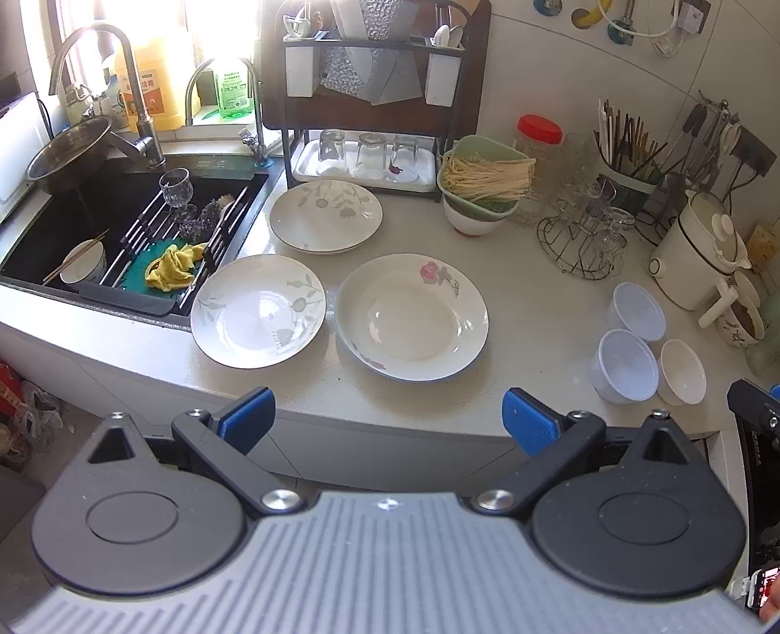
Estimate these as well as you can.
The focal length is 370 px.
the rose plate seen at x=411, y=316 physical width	201 mm
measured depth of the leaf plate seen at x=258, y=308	488 mm
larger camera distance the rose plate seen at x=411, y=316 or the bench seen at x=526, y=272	The bench
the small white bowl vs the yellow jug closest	The small white bowl
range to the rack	600 mm
